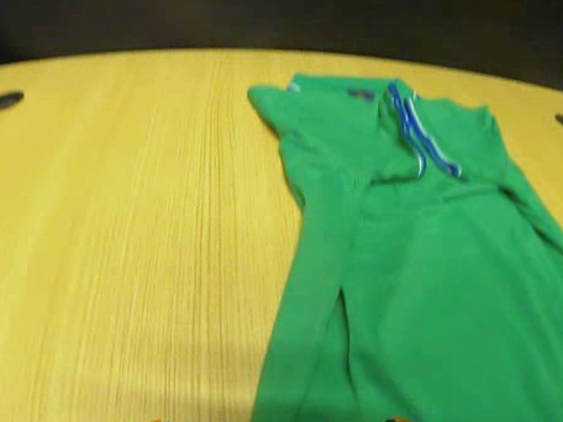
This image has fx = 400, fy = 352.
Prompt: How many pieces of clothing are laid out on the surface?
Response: Just one.

Prompt: Compare the depth of the wooden table seen at [50, 275] and the spot at [284, 36]; which is closer to the camera?
Response: Should be the wooden table seen at [50, 275].

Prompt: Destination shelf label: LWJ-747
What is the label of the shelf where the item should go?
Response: LWJ-747

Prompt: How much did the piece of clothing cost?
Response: I can't tell its price from the photo.

Prompt: farther from camera: the spot at [225, 252] or the spot at [354, 342]?
Response: The spot at [225, 252] lies farther out.

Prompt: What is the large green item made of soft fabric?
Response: It is a green garment that looks like a shirt.

Prompt: Which object has the greater depth, the spot at [112, 62] or the green polo shirt seen at [446, 301]?
Response: The spot at [112, 62] lies farther out.

